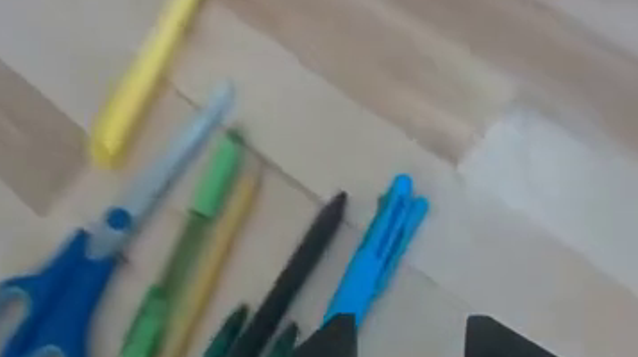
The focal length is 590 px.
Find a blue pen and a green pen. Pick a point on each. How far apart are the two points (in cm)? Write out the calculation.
Blue pen: at (401, 215), depth ≈ 23.7 cm
Green pen: at (159, 302), depth ≈ 25.7 cm
Difference across the image ≈ 11.1 cm
Depth difference = 25.7 - 23.7 = 2.0 cm
Total distance = sqrt(difference across the image^2 + depth difference^2) = sqrt(11.1^2 + 2.0^2) = 11.3 cm
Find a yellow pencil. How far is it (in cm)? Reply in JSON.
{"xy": [206, 275], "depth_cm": 25.7}
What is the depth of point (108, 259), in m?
0.267
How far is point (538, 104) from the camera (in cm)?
24.2
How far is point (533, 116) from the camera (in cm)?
24.1
